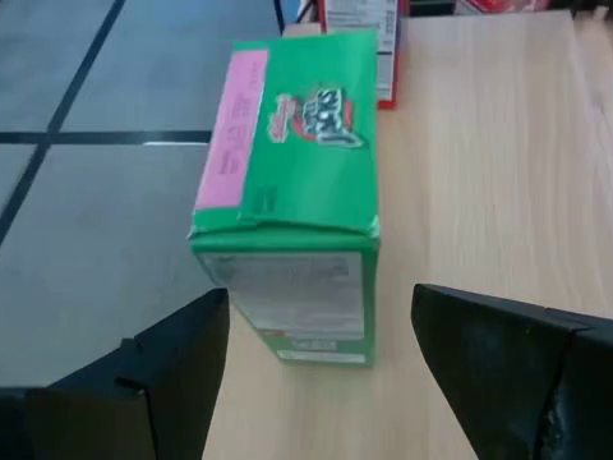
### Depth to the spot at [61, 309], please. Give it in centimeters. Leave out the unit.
128.1

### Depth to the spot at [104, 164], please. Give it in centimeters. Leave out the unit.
160.1

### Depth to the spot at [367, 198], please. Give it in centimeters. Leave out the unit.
8.5

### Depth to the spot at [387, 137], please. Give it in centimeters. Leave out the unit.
24.9

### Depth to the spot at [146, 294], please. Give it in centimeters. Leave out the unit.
126.4

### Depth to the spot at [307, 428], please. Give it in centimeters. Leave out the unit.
17.6

